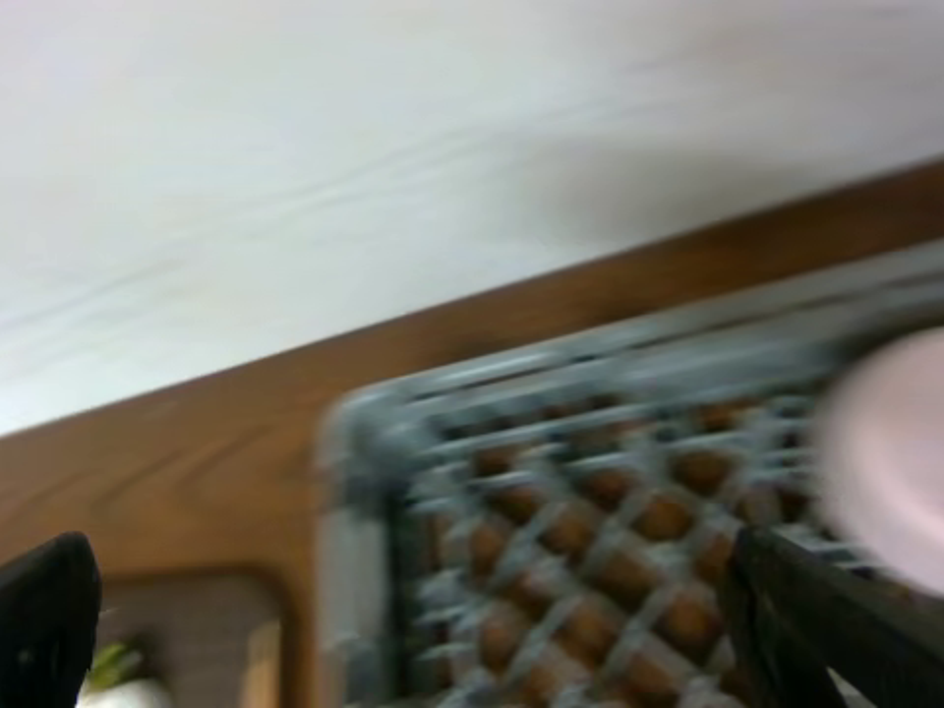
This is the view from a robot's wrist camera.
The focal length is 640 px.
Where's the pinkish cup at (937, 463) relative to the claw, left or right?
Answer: Right.
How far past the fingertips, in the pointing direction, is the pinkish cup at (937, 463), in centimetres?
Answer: 13.6 cm.
